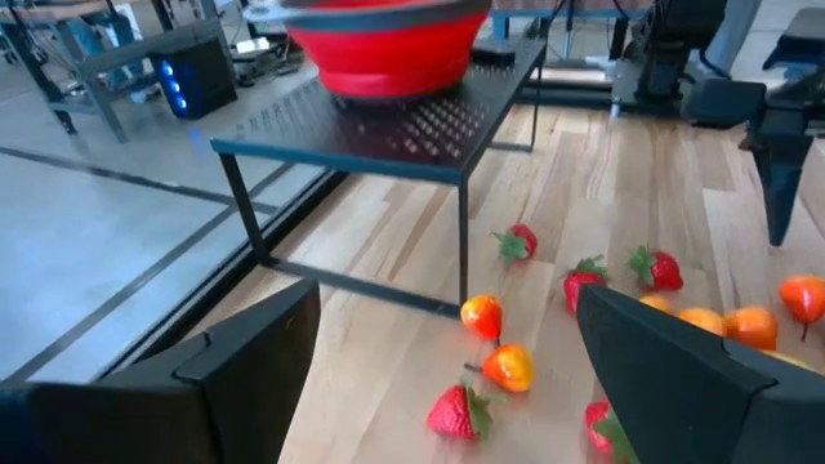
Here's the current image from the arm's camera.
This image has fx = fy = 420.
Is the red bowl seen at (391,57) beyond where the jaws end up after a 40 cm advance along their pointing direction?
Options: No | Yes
No
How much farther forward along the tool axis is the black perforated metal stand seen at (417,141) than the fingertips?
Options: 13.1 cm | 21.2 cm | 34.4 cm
21.2 cm
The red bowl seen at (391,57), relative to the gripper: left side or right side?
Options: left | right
left
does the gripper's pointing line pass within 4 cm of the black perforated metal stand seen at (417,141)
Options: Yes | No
Yes
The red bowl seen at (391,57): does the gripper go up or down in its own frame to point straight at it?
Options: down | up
up
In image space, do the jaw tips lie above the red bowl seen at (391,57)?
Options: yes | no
no
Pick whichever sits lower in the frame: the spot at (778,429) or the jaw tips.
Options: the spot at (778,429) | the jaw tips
the spot at (778,429)
